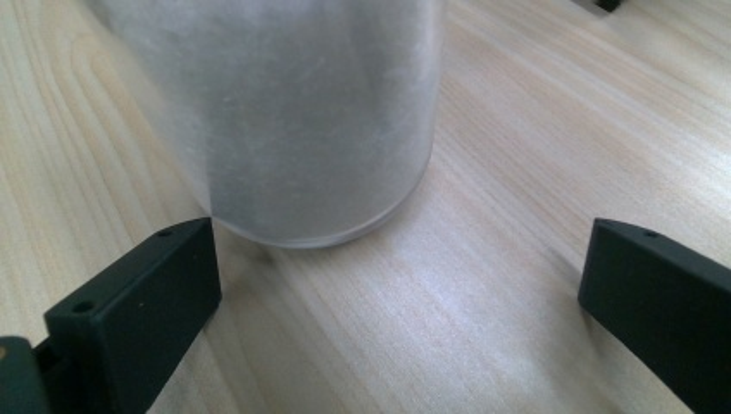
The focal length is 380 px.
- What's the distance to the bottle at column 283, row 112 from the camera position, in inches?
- 2.0 inches.
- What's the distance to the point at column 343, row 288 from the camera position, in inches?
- 3.4 inches.
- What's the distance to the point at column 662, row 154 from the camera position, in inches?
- 4.3 inches.
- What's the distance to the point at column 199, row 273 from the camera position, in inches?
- 2.8 inches.
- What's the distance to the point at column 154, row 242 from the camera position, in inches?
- 2.6 inches.
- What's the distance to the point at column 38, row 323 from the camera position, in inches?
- 3.2 inches.
